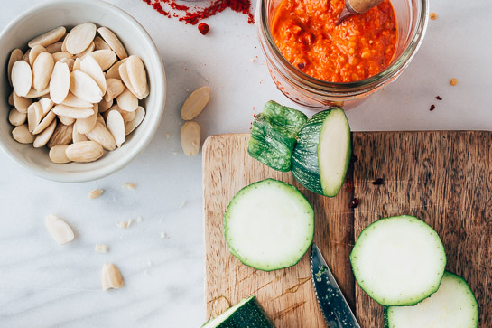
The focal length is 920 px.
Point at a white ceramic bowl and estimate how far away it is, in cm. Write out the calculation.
Pixel: (69, 19)
Opposite edges: (30, 171), (109, 4)
Size in the image = sqrt((109 - 30)**2 + (171 - 4)**2) = 185 px
Actual size ~ 9.3 cm
Distance from the camera = focal length * actual size / size in the image = 920 * 9.3 / 185 = 46.2 cm
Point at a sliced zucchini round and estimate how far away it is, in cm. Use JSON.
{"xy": [436, 321], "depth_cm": 46.4}
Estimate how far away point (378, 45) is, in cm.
45.2
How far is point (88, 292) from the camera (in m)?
0.510
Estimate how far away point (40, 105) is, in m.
0.469
